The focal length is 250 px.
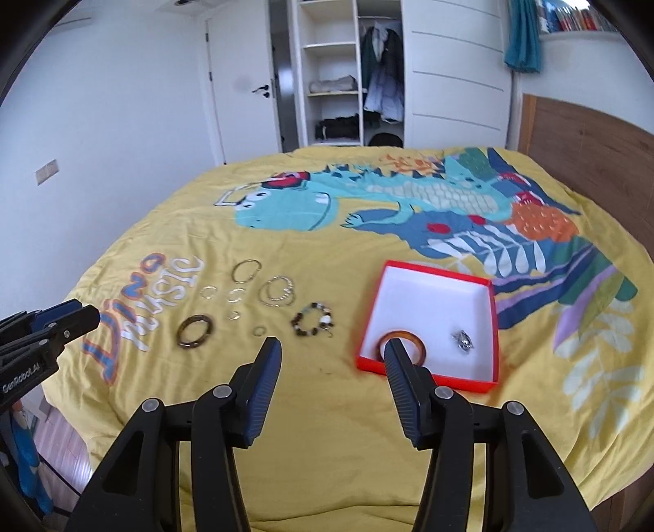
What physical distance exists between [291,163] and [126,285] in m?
0.88

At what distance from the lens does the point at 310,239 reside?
581 millimetres

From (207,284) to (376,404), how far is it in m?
0.41

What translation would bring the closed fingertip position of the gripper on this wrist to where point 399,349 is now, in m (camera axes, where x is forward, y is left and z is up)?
(-0.032, -0.026, 0.008)

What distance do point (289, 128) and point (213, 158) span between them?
915 mm

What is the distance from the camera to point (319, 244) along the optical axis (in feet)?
1.84

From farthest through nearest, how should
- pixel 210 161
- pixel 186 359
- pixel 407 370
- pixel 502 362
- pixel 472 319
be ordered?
pixel 210 161
pixel 472 319
pixel 186 359
pixel 502 362
pixel 407 370

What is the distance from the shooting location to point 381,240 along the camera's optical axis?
555mm

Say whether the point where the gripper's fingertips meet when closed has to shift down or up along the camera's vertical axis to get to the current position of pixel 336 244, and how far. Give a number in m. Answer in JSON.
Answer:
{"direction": "up", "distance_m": 0.116}

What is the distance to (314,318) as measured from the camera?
1.367 ft

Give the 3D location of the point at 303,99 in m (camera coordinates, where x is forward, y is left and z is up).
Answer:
(1.311, 0.188, 1.151)

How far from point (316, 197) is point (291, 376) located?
0.58 meters

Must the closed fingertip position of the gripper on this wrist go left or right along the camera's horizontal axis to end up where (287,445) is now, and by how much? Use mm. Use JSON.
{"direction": "left", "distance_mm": 56}

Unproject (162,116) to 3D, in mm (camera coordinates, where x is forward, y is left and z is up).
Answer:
(1378, 1386, 1324)

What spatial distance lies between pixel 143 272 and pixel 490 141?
76.60 inches

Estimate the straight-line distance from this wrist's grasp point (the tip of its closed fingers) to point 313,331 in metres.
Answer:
0.27

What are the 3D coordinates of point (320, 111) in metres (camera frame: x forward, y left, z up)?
(1.655, 0.098, 1.305)

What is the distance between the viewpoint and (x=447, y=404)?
0.07 meters

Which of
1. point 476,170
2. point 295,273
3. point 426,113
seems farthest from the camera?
point 426,113

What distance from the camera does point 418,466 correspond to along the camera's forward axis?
222 mm

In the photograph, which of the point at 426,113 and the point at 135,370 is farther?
the point at 426,113

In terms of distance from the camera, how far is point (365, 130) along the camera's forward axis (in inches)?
60.82

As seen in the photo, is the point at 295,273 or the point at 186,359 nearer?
the point at 186,359

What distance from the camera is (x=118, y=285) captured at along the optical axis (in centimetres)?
50.5

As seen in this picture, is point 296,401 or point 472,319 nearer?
point 296,401

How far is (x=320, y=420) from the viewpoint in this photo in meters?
0.28

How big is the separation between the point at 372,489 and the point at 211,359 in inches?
11.81
